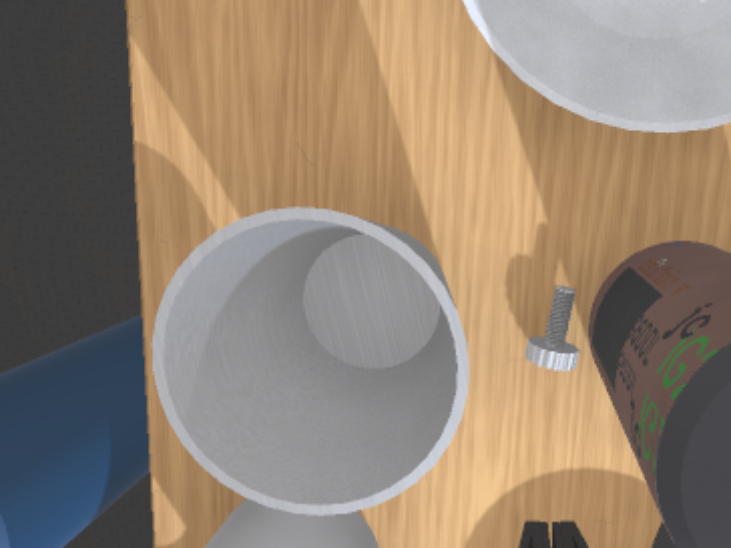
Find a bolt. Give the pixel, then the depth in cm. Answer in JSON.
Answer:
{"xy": [555, 340], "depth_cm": 23.0}

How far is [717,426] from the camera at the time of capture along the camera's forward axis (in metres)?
0.118

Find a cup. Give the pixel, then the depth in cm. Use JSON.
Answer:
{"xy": [312, 360], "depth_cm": 24.8}

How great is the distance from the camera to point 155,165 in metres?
0.264

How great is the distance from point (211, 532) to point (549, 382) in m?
0.155

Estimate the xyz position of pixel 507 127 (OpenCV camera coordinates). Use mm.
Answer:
(51, -53, 234)

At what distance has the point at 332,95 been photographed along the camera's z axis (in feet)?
0.804

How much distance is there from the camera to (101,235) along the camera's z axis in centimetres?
126.0

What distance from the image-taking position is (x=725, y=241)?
0.732ft

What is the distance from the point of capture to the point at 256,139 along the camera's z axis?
10.00 inches

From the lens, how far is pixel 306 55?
245 millimetres

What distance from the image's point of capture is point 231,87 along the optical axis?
253 millimetres

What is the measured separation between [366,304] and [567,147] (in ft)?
0.310

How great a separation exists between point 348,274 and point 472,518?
11.2cm

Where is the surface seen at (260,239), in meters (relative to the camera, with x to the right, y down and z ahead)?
(-0.028, -0.009, 0.190)
